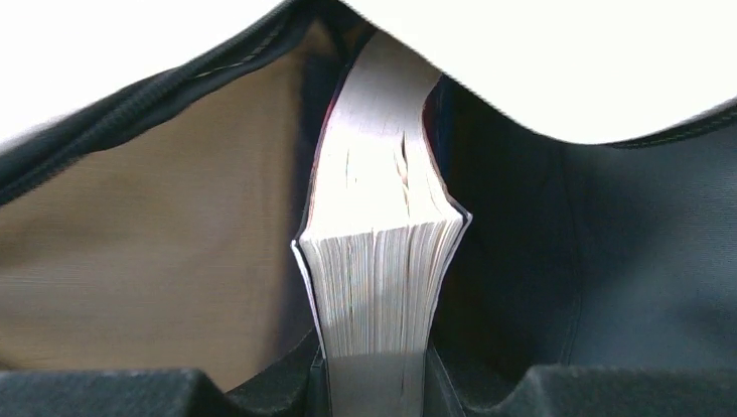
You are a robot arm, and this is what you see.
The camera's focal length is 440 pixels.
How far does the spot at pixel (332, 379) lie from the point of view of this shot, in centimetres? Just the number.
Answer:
10.2
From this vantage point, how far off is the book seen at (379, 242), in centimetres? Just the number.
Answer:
9.2
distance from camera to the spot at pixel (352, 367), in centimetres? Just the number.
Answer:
10.2
